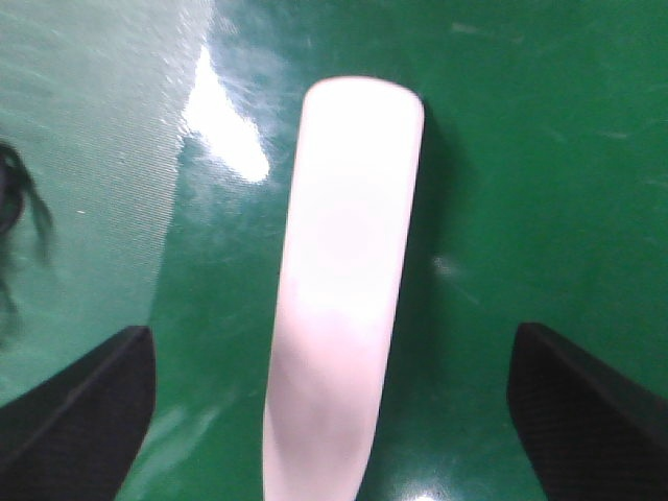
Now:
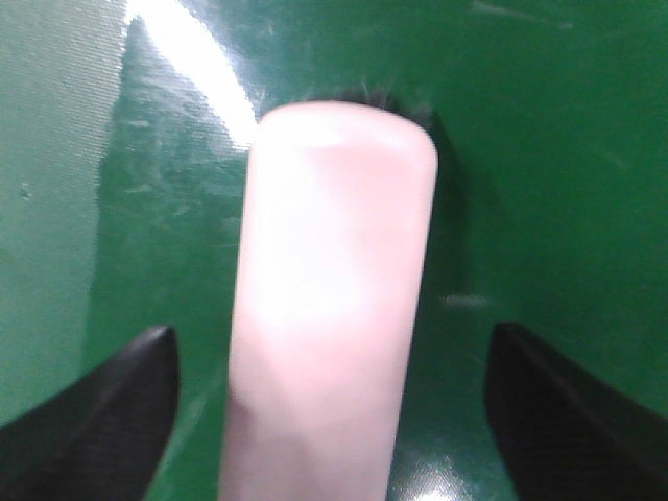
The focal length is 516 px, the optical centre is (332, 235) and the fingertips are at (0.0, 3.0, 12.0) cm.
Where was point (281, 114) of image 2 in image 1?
[322, 85]
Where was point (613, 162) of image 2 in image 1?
[555, 137]
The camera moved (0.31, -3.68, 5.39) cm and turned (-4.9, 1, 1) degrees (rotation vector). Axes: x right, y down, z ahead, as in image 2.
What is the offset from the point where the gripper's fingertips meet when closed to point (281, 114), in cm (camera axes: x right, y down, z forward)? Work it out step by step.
In image 1: (322, 85)
Lens distortion: small
Without the rotation = (322, 85) rotated by (4.9, -1, -1) degrees = (309, 36)
Shift in y = 36 - 114 = -78 px
Pixels from centre = 36 - 235 = -199 px
Depth = (focal length * move down - pixels from centre * move ahead) / shift = (516 * (-3.68) - (-199) * 5.39) / (-78) = (-1898.88 - (-1072.61)) / (-78) = -826.27 / (-78) = 10.6 cm
Right of the camera = (x - centre x) * depth / focal length = (281 - 332) * 10.6 / 516 = -1.0 cm
Down from the camera = (y - centre y) * depth / focal length = (114 - 235) * 10.6 / 516 = -2.5 cm
Offset = (right, down, depth) - fingertips = (-1.0, -2.5, 10.6) - (0.0, 3.0, 12.0) = (-1.0, -5.5, -1.4) cm
Between the fingers? no
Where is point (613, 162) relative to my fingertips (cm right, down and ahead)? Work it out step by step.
In image 1: (555, 137)
Lens distortion: small
Without the rotation = (555, 137) rotated by (4.9, -1, -1) degrees = (547, 87)
Shift in y = 87 - 162 = -75 px
Pixels from centre = 87 - 235 = -148 px
Depth = (focal length * move down - pixels from centre * move ahead) / shift = (516 * (-3.68) - (-148) * 5.39) / (-75) = (-1898.88 - (-797.72)) / (-75) = -1101.16 / (-75) = 14.7 cm
Right of the camera = (x - centre x) * depth / focal length = (613 - 332) * 14.7 / 516 = 8.0 cm
Down from the camera = (y - centre y) * depth / focal length = (162 - 235) * 14.7 / 516 = -2.1 cm
Offset = (right, down, depth) - fingertips = (8.0, -2.1, 14.7) - (0.0, 3.0, 12.0) = (8.0, -5.1, 2.7) cm
Between the fingers? no
